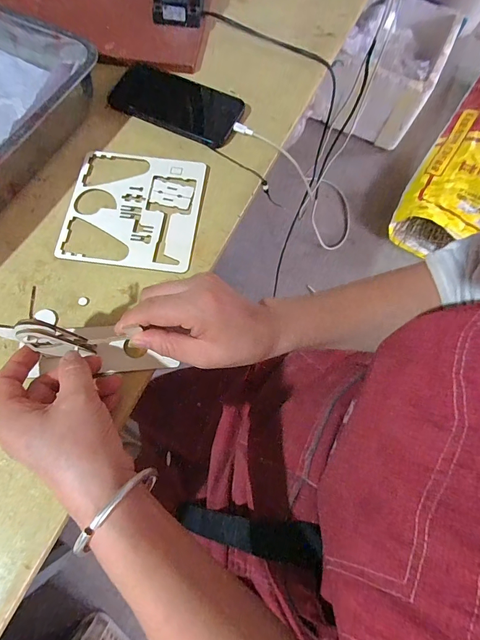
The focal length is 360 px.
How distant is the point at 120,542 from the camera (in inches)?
8.47

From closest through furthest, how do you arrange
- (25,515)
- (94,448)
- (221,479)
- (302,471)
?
1. (94,448)
2. (25,515)
3. (302,471)
4. (221,479)

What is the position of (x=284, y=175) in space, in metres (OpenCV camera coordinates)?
(0.151, -0.518, 1.335)

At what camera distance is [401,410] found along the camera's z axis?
249 millimetres

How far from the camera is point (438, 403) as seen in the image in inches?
9.33

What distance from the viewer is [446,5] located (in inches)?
58.70

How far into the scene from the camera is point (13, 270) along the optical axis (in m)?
0.36

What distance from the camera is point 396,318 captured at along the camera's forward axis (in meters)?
0.34

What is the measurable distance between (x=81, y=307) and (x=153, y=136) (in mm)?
232

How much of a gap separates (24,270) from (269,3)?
20.47 inches

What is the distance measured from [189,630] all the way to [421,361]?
8.89 inches

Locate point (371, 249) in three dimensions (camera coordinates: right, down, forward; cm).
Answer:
(44.3, -23.8, 129.9)

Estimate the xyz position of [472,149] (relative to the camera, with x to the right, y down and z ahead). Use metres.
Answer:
(0.821, -0.605, 1.388)

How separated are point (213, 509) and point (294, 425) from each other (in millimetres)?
155

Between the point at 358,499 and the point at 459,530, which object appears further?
the point at 358,499

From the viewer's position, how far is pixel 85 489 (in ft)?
0.71

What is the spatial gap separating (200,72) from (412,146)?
128.1 cm

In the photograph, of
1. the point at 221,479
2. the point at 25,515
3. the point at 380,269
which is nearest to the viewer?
the point at 25,515

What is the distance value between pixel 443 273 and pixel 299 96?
29.9 cm

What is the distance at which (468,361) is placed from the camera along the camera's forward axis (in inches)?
8.68

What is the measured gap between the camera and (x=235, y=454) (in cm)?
46.4

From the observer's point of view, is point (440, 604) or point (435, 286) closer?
point (440, 604)

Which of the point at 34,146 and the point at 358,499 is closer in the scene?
the point at 358,499
